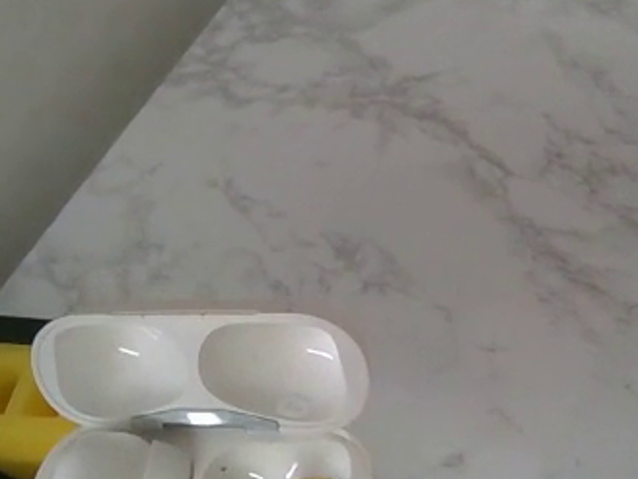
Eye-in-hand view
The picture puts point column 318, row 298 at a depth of 551 mm.
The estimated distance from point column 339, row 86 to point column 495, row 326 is 274 mm.
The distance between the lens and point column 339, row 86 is 655 mm.
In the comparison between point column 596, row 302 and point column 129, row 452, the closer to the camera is point column 129, row 452.
